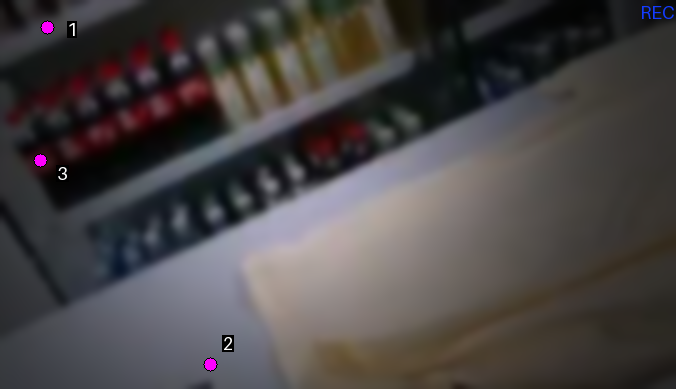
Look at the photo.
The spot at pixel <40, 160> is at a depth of 1.244 meters.
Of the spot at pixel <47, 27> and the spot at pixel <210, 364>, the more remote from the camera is the spot at pixel <47, 27>.
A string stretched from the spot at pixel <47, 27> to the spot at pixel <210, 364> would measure 1.041 meters.
